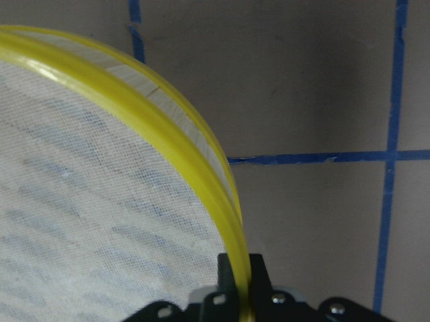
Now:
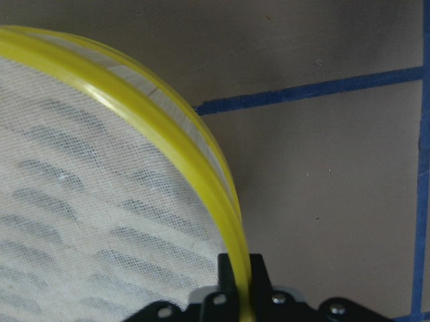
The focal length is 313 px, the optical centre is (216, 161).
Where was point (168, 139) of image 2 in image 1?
moved
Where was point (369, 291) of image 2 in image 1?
out of view
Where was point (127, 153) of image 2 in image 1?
moved
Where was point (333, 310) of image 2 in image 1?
on the gripper
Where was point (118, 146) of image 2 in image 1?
moved
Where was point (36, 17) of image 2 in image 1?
out of view
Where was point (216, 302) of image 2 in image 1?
on the gripper
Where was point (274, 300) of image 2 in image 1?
on the gripper
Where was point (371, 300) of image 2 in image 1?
out of view
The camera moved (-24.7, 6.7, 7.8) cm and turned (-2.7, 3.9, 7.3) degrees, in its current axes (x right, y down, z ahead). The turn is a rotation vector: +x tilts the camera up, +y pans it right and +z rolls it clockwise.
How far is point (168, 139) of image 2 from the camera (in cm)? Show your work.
Match in image 1: it moved, so can't triangulate
Depth by eye ≈ 10.5 cm
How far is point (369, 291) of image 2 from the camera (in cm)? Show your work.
Match in image 1: out of view, so can't triangulate
Depth by eye ≈ 29.5 cm
